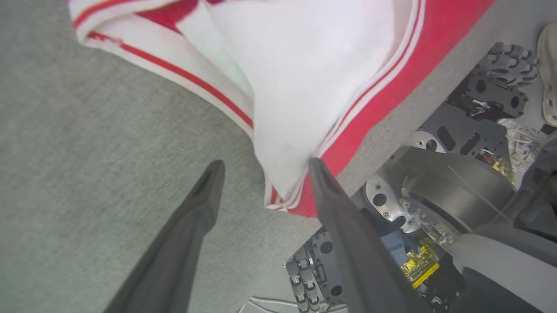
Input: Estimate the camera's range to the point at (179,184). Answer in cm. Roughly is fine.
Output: 13
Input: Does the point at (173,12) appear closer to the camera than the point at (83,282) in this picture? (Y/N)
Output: Y
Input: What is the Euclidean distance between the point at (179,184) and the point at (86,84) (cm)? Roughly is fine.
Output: 7
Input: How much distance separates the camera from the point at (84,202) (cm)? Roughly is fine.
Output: 12
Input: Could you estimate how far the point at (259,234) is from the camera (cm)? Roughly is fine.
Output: 15
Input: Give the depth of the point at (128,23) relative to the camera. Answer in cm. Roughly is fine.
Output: 10
